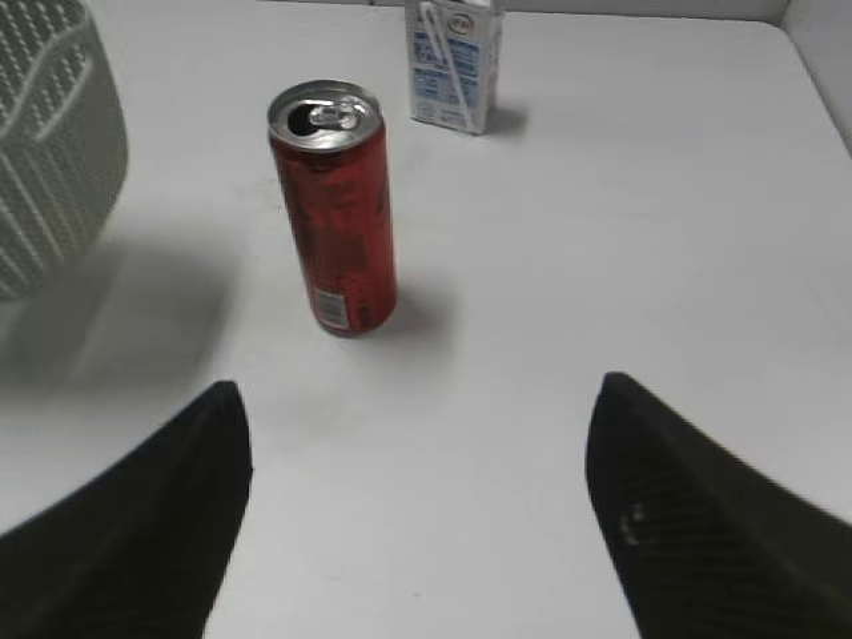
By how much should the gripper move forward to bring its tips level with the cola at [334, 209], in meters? 0.20 meters
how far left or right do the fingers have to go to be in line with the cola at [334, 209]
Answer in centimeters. 4 centimeters left
